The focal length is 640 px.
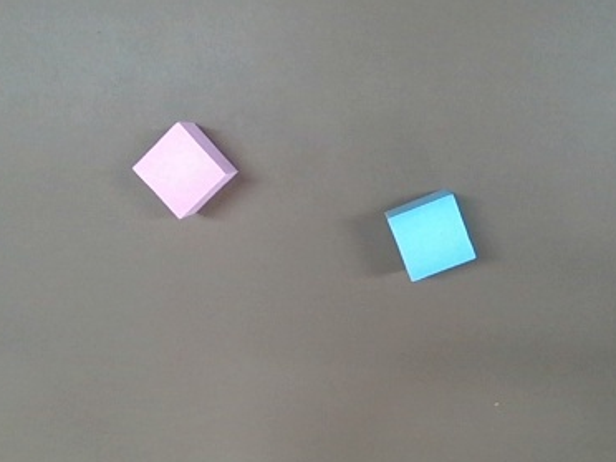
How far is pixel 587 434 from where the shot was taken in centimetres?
63.8

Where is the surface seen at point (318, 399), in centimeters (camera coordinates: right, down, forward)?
(1.1, 17.5, 65.3)

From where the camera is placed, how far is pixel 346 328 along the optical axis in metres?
0.64

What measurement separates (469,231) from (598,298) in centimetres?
14.3

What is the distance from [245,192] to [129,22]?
190 mm

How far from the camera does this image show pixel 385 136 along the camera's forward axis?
613 millimetres

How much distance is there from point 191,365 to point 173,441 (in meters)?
0.09

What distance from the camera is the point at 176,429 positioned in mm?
670

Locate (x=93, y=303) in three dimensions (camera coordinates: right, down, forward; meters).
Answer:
(-0.222, 0.076, 0.657)

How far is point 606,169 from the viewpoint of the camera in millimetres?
603

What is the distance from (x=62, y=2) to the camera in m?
0.62

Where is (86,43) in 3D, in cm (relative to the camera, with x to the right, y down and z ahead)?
(-20.9, -17.6, 62.1)

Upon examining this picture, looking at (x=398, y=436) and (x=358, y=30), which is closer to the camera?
(x=358, y=30)

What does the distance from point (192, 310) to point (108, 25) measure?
0.28 metres

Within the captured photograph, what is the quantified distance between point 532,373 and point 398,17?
14.38 inches

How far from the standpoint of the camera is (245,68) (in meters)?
0.61

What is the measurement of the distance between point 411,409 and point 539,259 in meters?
0.20

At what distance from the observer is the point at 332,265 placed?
24.94 inches

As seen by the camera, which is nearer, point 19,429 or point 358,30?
point 358,30

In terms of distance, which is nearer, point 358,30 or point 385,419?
point 358,30

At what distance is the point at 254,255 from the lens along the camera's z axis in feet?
2.09
